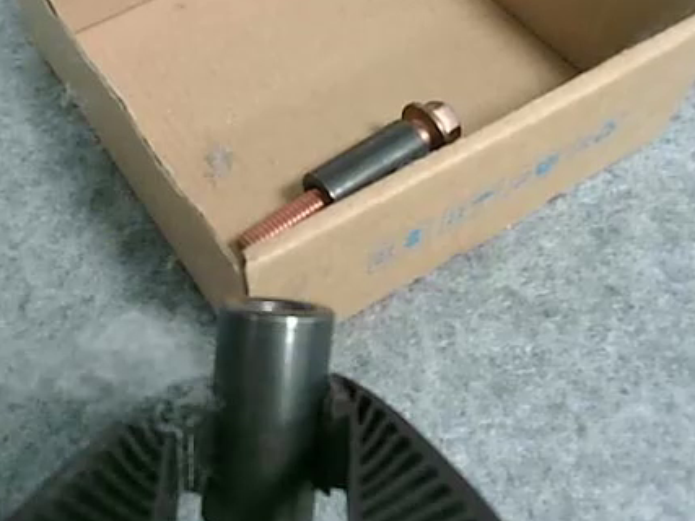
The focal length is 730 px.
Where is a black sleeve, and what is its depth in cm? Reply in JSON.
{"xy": [266, 411], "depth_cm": 11.9}
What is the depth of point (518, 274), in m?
0.21
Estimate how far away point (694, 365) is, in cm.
19.2
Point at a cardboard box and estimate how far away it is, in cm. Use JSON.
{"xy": [163, 176], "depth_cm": 17.2}
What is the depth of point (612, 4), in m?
0.23
